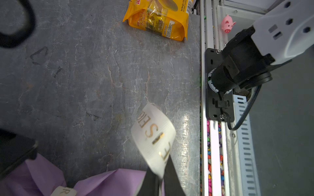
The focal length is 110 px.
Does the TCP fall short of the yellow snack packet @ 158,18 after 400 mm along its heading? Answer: no
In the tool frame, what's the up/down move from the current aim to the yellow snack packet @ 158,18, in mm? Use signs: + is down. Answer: -127
